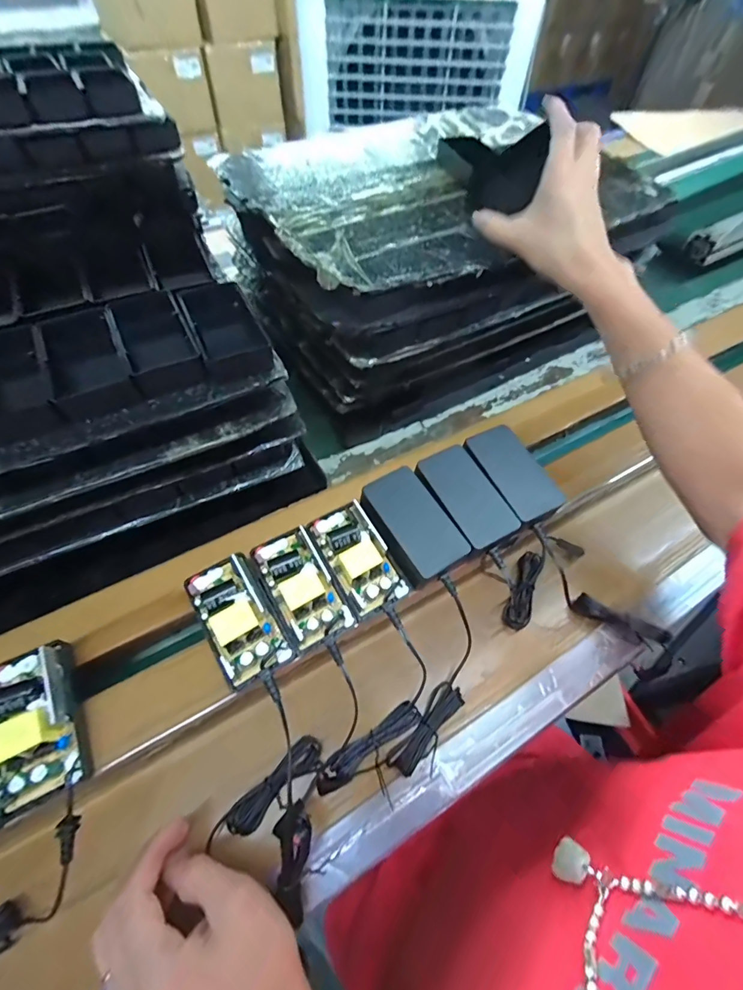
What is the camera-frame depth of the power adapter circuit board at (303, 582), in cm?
31.8
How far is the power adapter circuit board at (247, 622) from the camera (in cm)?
30.0
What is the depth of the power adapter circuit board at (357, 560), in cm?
33.1
